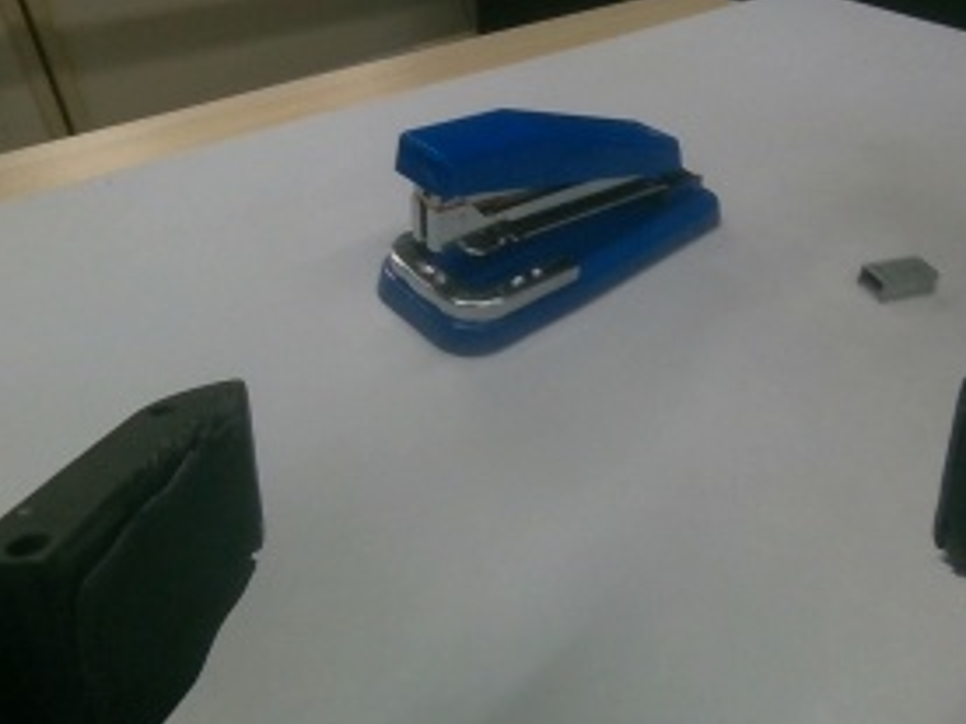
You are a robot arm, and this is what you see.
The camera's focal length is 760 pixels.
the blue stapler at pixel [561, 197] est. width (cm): 6.7
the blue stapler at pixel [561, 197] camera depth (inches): 10.1
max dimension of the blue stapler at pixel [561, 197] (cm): 11.0
